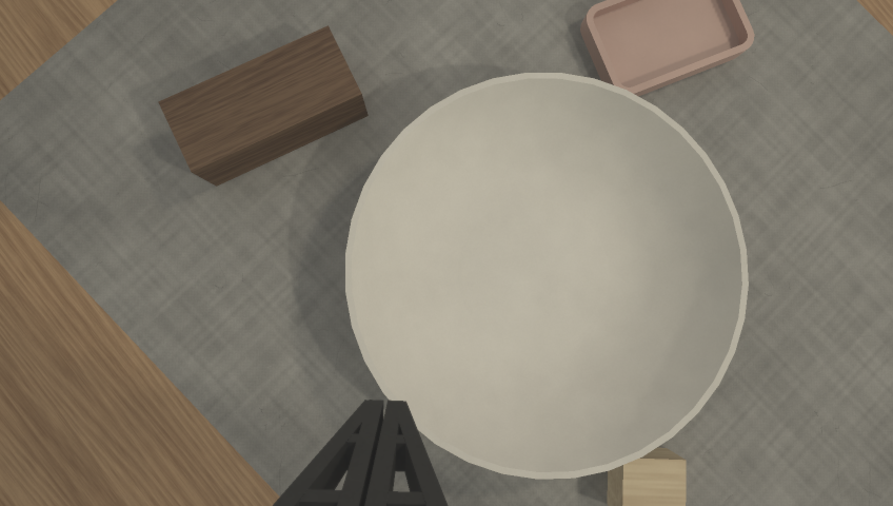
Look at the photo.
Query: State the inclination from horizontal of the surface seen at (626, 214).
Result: approx. 29 deg
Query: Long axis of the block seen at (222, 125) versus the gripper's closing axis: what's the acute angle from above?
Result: approx. 28 deg
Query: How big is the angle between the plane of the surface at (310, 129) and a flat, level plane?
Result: approx. 90 deg
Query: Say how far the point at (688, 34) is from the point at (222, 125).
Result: approx. 0.249 m
